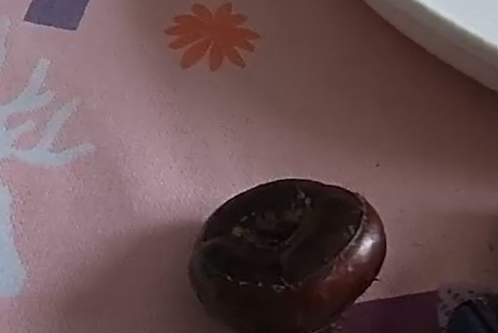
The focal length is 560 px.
**Quick check: width of the dark brown fruit near column 283, row 255? I need it in inches. Digits only.**
1.6

**Give me the range from the camera to the dark brown fruit near column 283, row 255. I need it in inches. Digits only.**
4.4

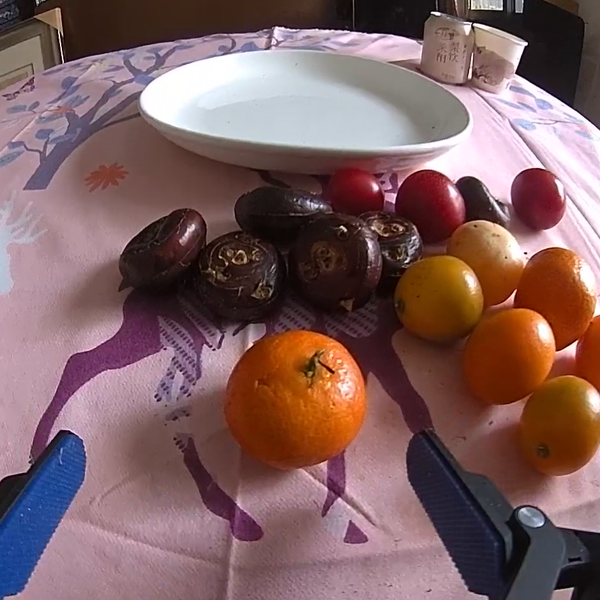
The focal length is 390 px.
**Quick check: width of the small orange mandarin near column 298, row 388? I need it in inches. Digits only.**
1.7

**Give me the range from the camera to the white plate near column 298, row 111. I need it in inches. Digits only.**
11.3

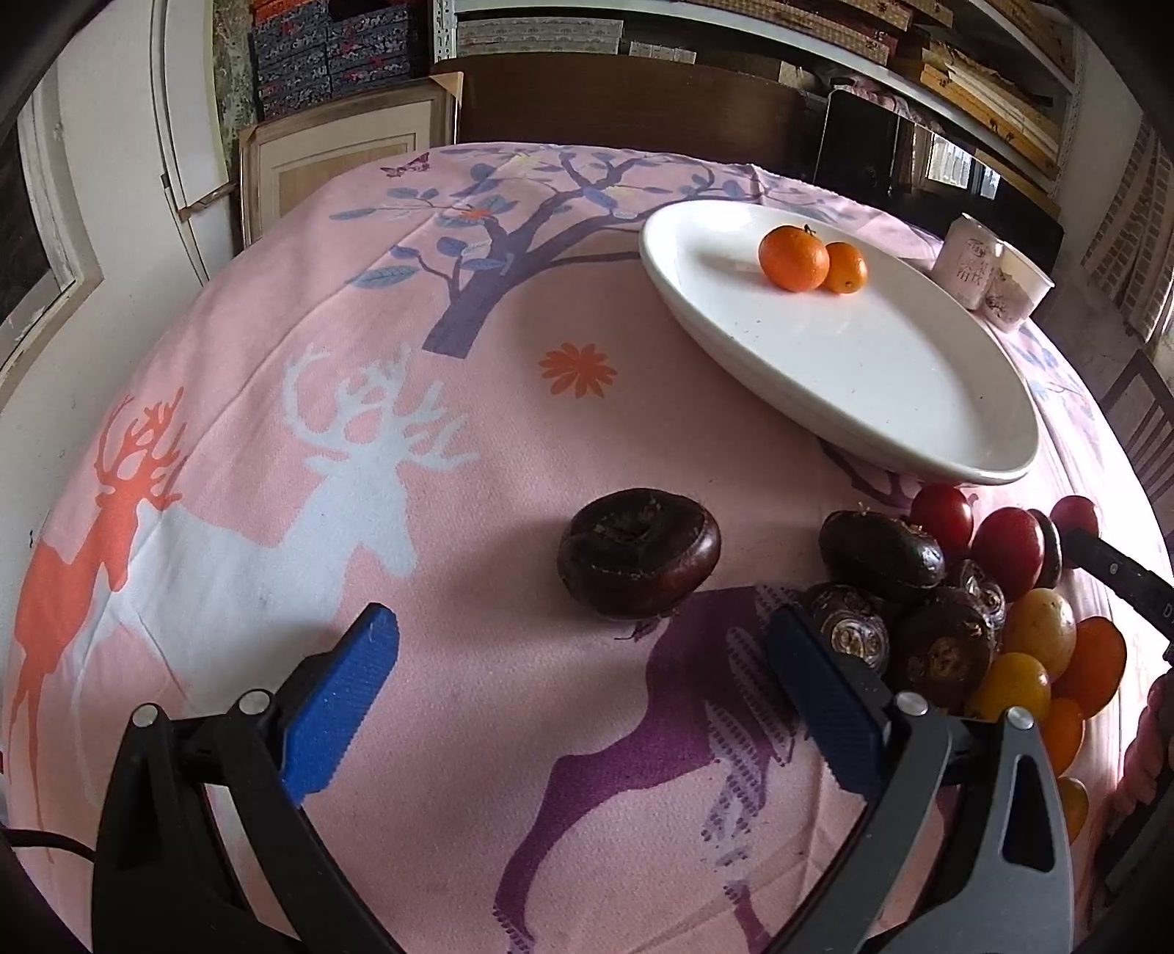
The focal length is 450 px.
**Give me the range from the camera to the white plate near column 890, row 372. I need it in inches. Digits only.**
8.0

